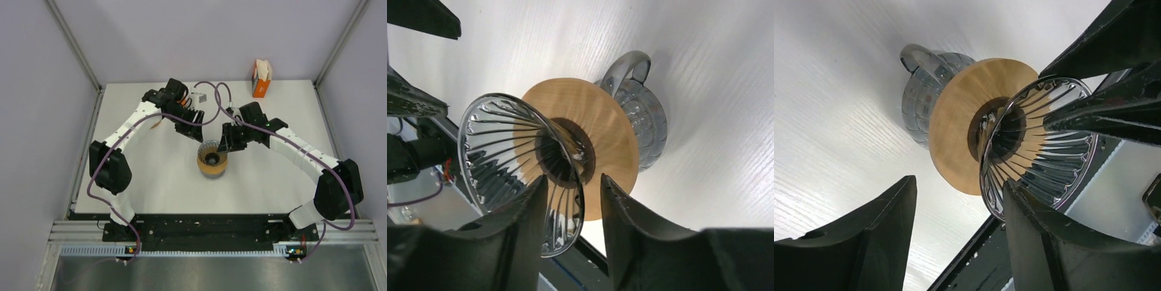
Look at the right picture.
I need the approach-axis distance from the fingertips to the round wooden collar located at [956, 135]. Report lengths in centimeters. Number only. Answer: 6.6
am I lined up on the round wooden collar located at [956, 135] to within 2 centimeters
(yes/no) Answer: no
